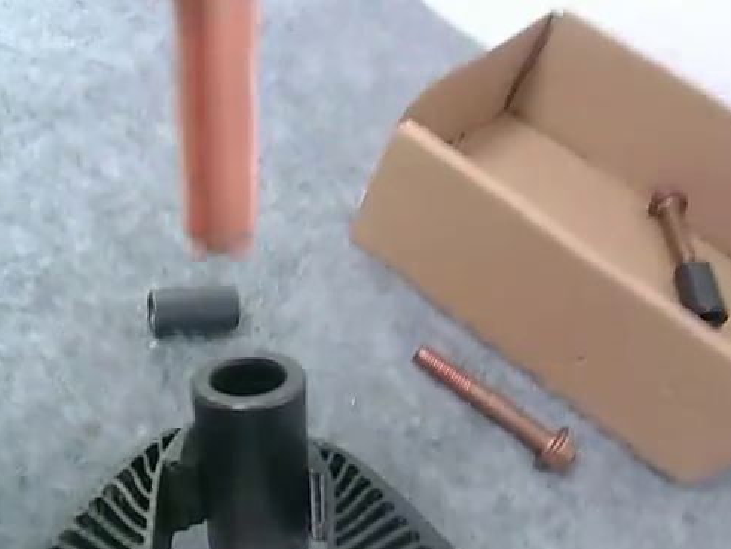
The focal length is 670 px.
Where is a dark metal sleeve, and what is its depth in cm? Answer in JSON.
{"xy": [183, 310], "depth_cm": 25.7}
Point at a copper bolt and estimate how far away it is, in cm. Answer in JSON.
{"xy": [553, 448], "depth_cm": 26.4}
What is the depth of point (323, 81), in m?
0.39
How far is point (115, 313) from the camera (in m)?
0.27
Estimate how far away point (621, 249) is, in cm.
37.0
